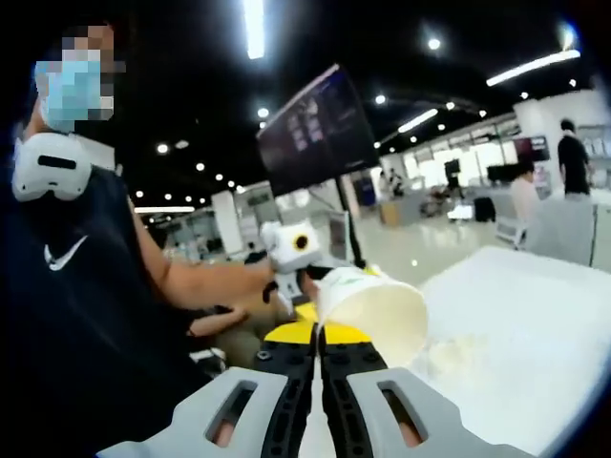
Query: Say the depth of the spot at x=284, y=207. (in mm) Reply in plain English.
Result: From the lens, the spot at x=284, y=207 is about 6031mm away.
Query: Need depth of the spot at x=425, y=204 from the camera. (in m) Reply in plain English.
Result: Looking through the camera, the spot at x=425, y=204 is about 4.687m away.
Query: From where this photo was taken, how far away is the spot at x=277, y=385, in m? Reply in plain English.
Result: The z-distance from the camera to the spot at x=277, y=385 is 0.054m.
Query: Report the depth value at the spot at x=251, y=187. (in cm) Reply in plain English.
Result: Measured from the camera, the spot at x=251, y=187 is 590.2cm away.
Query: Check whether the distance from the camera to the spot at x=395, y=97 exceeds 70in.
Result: Yes
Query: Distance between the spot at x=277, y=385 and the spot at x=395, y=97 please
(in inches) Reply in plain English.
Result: The segment joining the spot at x=277, y=385 and the spot at x=395, y=97 has a length of 155.8in.
